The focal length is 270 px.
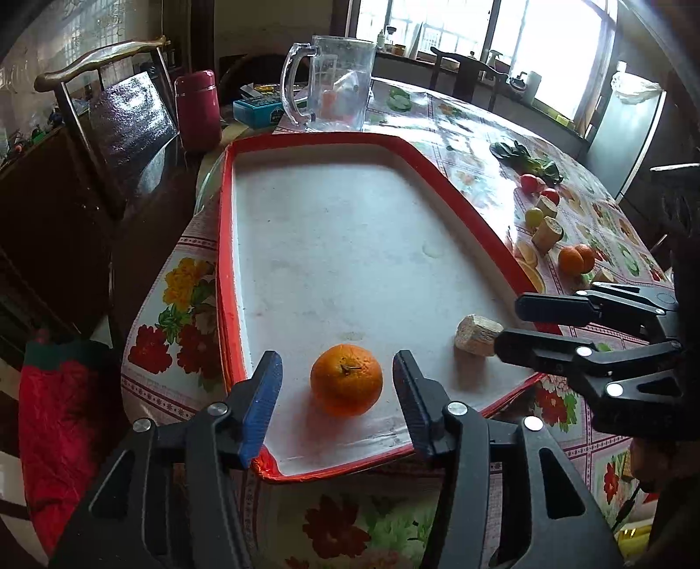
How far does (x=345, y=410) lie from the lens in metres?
0.113

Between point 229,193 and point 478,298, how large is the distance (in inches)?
8.53

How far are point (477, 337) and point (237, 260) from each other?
0.168 meters

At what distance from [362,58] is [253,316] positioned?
12.23 inches

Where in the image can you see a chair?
(109, 131)

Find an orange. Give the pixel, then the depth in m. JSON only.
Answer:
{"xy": [346, 378], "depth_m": 0.113}

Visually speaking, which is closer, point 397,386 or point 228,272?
point 397,386

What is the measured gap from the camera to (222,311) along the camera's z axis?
12.5 centimetres

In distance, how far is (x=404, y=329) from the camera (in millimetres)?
165

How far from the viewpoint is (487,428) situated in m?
0.063

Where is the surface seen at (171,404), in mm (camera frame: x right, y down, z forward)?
(-98, 70, 127)

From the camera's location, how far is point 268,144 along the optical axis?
0.260m

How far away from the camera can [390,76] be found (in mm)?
1189

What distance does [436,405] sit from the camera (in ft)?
0.257

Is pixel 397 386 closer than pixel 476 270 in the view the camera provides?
Yes

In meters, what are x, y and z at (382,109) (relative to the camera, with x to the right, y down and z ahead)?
(0.081, -0.318, 0.401)

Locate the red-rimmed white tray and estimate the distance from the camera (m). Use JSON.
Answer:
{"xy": [350, 141], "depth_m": 0.285}

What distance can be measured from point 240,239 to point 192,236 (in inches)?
1.82

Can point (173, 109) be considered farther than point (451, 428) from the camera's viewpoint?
Yes

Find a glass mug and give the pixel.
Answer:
[334,83]

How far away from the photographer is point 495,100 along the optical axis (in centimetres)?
109.5

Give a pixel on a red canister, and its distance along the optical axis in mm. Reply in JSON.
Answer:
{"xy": [198, 109], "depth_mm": 300}
